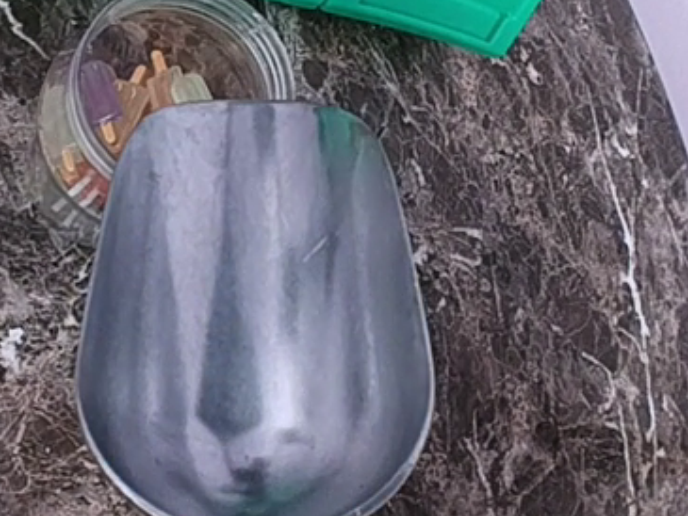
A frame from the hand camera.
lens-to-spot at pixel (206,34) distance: 0.173 m
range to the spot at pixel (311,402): 0.097 m
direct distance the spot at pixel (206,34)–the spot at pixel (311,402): 0.119 m
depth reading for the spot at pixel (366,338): 0.105 m
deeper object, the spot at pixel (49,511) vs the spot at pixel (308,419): the spot at pixel (49,511)
